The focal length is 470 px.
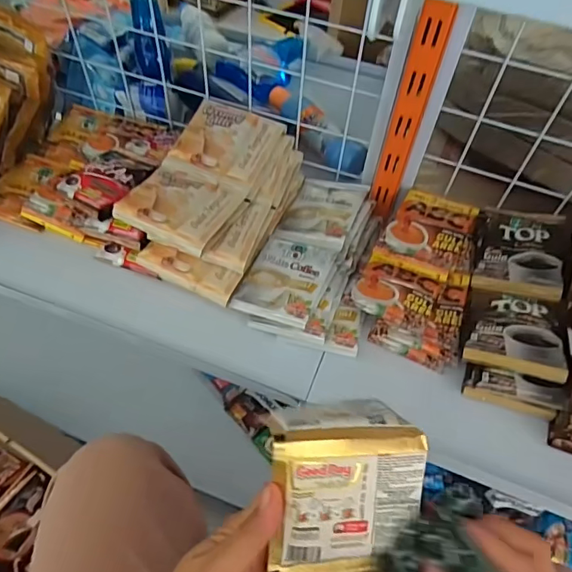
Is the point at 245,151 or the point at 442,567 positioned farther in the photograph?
the point at 245,151

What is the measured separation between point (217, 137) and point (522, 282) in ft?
1.240

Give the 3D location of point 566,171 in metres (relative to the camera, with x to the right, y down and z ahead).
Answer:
(0.312, -0.128, 0.523)

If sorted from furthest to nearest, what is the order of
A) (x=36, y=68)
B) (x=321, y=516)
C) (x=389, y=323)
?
(x=36, y=68), (x=389, y=323), (x=321, y=516)

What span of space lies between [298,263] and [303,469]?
287mm

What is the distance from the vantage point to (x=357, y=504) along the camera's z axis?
257mm

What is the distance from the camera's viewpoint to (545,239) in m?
0.517

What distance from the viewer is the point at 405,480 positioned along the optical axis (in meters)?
0.258

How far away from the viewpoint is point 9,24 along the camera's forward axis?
0.602 metres

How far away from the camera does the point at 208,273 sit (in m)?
0.499

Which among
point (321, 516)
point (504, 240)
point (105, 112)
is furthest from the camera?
point (105, 112)

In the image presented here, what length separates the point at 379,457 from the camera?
256mm

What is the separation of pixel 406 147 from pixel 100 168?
355 mm

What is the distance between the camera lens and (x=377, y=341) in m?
0.500

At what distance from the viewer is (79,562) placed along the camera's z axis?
391 millimetres

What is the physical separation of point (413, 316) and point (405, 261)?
8.3 centimetres

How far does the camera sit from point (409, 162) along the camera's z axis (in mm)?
555

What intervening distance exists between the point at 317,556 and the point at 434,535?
64mm

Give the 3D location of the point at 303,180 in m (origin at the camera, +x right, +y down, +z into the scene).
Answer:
(0.023, -0.135, 0.602)

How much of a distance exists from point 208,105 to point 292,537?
1.589 ft

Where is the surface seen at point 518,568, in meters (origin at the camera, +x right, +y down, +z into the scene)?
(0.123, 0.150, 0.249)

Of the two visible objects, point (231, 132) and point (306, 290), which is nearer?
point (306, 290)

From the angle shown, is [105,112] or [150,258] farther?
[105,112]
